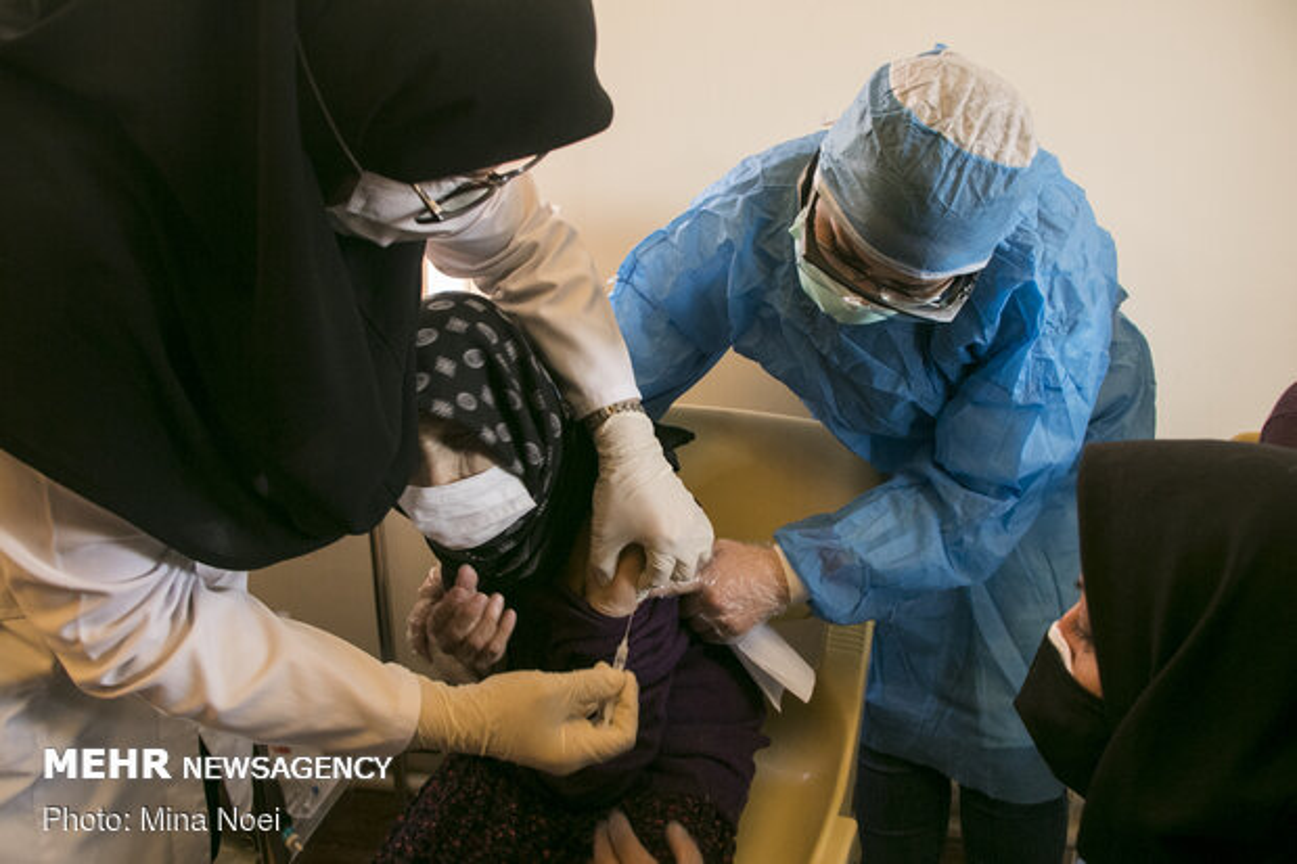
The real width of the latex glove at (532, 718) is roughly 8.8cm.
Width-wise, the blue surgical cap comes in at 22.2cm.
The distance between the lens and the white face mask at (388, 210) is 79.7cm.
